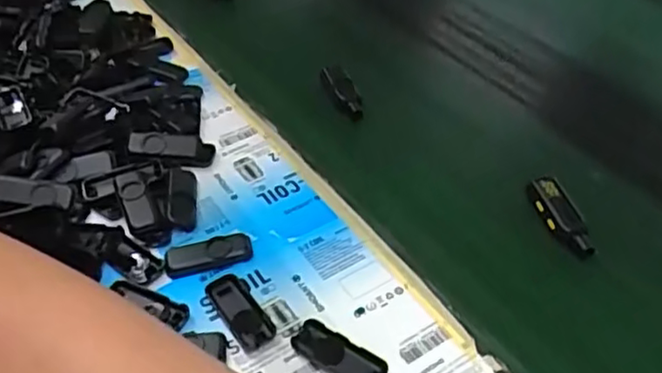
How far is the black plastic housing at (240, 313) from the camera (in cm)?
32.5
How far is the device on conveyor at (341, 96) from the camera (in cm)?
47.8
